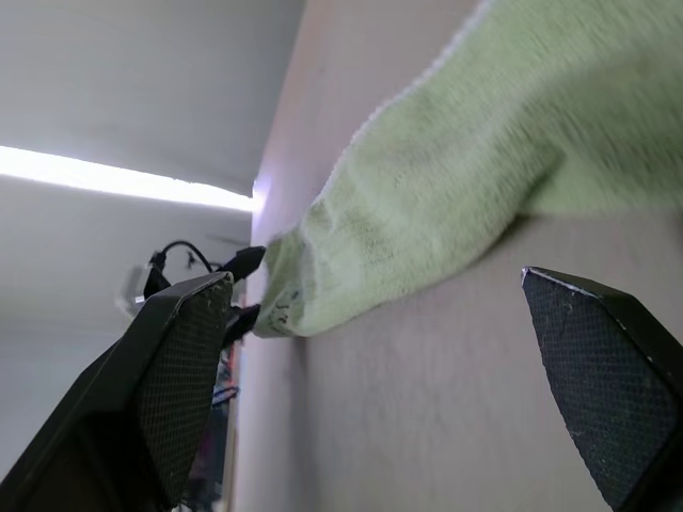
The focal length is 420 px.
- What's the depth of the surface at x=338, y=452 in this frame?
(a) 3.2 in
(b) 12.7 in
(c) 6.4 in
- b
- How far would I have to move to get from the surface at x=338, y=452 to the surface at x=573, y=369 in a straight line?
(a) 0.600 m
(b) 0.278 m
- b
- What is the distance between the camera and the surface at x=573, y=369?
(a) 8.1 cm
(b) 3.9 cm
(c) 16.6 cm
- a
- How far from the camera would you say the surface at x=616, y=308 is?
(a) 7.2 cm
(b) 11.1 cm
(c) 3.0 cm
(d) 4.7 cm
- a
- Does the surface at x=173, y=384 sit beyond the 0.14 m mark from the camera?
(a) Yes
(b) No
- b
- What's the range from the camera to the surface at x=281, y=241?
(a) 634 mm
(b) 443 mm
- b
